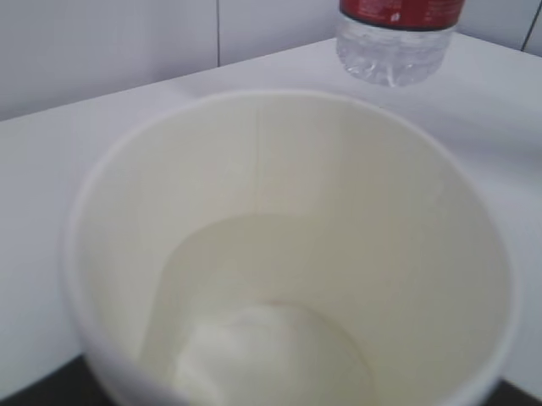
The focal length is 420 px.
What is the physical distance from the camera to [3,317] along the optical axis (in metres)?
0.19

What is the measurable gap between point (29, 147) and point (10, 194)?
0.05m

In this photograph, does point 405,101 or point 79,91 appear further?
point 405,101

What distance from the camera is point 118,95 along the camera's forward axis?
0.36 metres

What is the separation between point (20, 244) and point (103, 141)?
0.11 metres

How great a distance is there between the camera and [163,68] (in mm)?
405

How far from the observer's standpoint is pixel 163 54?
15.67 inches

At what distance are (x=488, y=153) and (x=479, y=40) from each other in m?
0.35

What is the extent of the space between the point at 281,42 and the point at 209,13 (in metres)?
0.12

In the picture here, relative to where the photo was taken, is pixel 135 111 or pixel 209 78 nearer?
pixel 135 111

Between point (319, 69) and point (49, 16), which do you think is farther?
point (319, 69)

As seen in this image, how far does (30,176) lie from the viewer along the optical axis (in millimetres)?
269

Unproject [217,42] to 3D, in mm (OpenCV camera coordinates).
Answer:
(-57, -154, 440)

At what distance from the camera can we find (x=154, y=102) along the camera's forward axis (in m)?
0.36

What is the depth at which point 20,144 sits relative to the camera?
0.29m

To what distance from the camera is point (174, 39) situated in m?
0.40

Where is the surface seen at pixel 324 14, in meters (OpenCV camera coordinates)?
(0.070, -0.229, 0.548)
